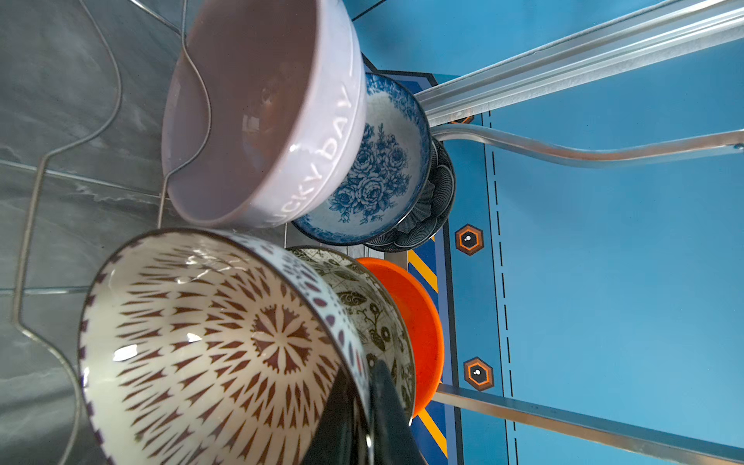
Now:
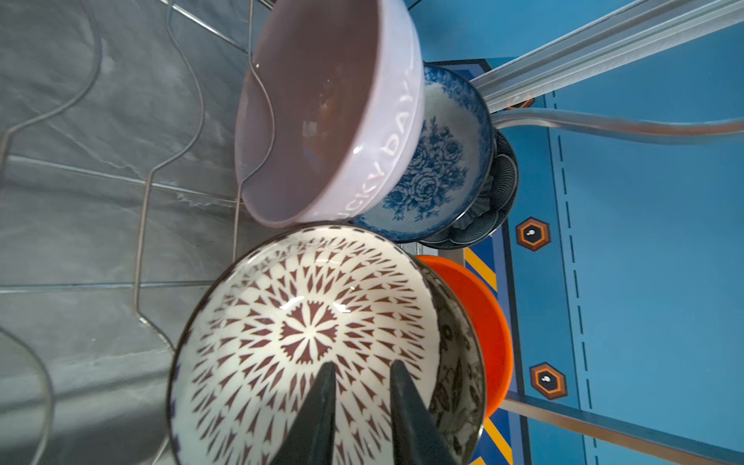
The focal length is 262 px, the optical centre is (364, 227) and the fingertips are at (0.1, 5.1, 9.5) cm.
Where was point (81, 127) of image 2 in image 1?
out of view
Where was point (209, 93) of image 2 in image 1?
[126, 73]
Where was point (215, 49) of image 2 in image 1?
[137, 23]
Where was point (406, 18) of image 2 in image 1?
[347, 26]
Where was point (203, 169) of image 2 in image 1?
[115, 158]
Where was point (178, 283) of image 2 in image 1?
[76, 288]
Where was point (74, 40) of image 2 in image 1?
out of view
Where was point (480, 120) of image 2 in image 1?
[421, 132]
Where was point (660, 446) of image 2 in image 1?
[559, 423]
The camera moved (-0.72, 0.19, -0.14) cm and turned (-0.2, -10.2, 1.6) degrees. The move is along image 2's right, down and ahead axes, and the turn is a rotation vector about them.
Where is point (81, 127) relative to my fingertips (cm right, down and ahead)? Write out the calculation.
Match in image 1: out of view, so can't triangulate
Depth by eye ≈ 12.8 cm
Right of the camera ≈ -13.9 cm
Down from the camera ≈ -4.5 cm
From the fingertips = (right, down, depth) − fingertips = (-13.9, -4.5, 12.8) − (0.1, 5.1, 9.5) = (-14.0, -9.6, 3.3) cm
Would closing now pinch that exact spot? no
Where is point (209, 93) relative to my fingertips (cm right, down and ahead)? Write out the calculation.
Match in image 1: (126, 73)
Lens distortion: small
Without the rotation = (126, 73) rotated by (0.2, 10.2, -1.6) degrees = (196, 97)
Parallax in x = 196 − 209 = -13 px
Pixels from centre = 196 − 364 = -168 px
Depth = (focal length × move right − pixels from centre × move ahead) / parallax = (262 × (-0.72) − (-168) × (-0.14)) / (-13) = (-188.64 − 23.52) / (-13) = -212.16 / (-13) = 16.3 cm
Right of the camera ≈ -9.7 cm
Down from the camera ≈ -7.7 cm
From the fingertips = (right, down, depth) − fingertips = (-9.7, -7.7, 16.3) − (0.1, 5.1, 9.5) = (-9.8, -12.8, 6.8) cm
Would closing now pinch that exact spot? no
